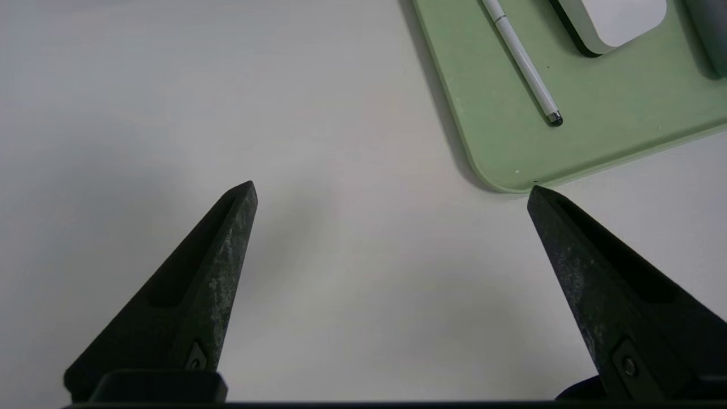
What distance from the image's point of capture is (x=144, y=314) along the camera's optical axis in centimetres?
7.2

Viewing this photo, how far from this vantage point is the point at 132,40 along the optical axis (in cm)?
26.4

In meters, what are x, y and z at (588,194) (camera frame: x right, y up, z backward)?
(0.170, 0.009, -0.274)

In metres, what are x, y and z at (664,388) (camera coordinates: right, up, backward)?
(0.056, -0.034, -0.067)

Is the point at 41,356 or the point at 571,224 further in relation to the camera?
the point at 41,356

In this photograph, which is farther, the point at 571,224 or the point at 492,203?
the point at 492,203

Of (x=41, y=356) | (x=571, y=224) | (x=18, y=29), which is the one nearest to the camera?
(x=571, y=224)

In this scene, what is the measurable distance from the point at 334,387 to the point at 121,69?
0.271 meters

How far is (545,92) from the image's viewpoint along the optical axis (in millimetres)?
270

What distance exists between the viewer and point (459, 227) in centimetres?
26.5

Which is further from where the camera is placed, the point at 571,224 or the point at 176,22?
the point at 176,22

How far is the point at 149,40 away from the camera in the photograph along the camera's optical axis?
265mm

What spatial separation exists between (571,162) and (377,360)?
0.203 meters

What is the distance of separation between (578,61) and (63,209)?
392mm

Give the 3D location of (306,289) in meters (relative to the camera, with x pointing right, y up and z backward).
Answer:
(-0.039, -0.057, -0.253)

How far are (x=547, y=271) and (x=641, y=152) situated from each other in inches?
4.46

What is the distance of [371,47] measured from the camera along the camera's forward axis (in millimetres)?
274

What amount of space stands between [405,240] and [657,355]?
19.4 centimetres

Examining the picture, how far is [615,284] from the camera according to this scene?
8.0 centimetres

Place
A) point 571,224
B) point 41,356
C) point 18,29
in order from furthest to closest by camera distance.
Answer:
1. point 18,29
2. point 41,356
3. point 571,224

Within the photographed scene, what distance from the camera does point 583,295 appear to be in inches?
3.67

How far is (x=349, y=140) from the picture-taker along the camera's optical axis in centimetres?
26.6

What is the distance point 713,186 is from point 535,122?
149 mm
